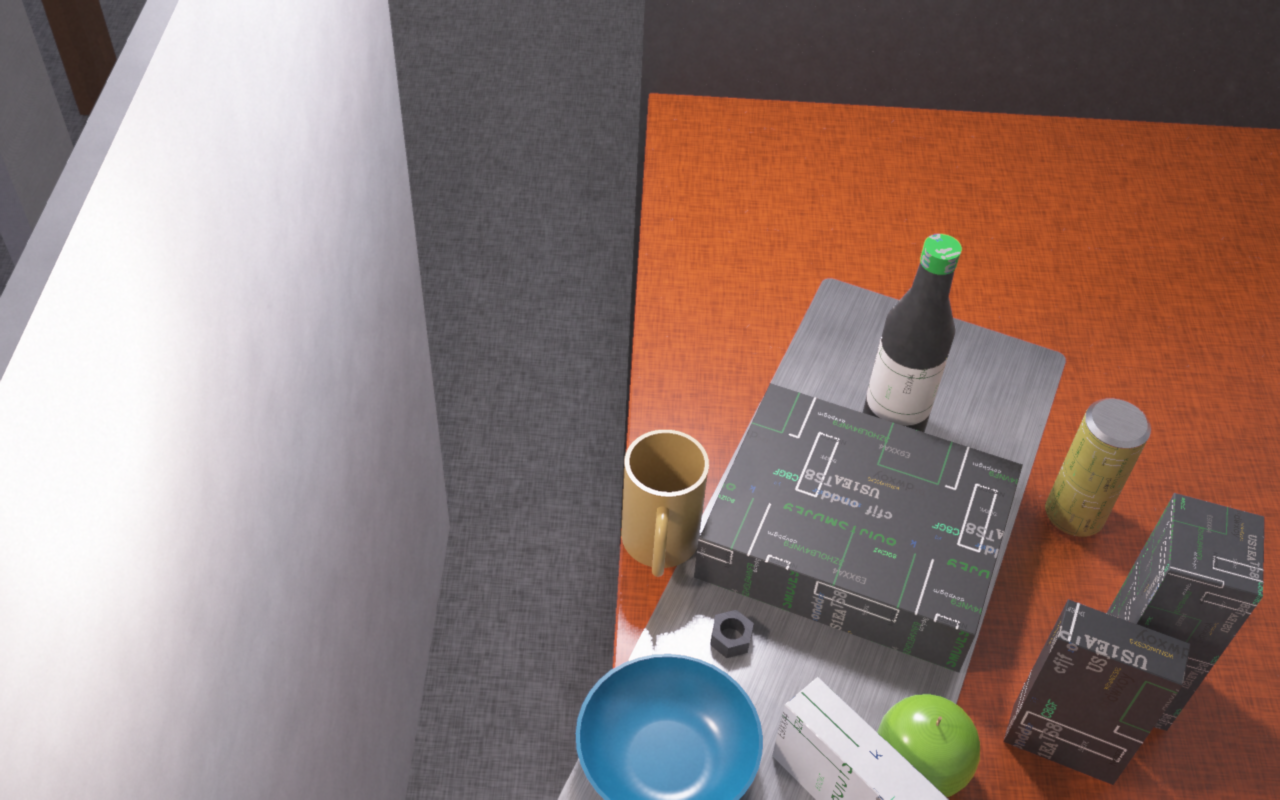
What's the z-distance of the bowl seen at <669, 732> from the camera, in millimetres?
1057 mm, roughly.

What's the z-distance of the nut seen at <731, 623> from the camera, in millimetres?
1119 mm, roughly.

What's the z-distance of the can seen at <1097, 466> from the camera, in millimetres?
1124 mm, roughly.

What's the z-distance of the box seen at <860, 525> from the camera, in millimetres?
1124 mm, roughly.

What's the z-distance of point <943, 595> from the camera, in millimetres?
1083 mm, roughly.

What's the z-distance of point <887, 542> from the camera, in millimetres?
1114 mm, roughly.

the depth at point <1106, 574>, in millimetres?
The camera is 1175 mm from point <1106, 574>.

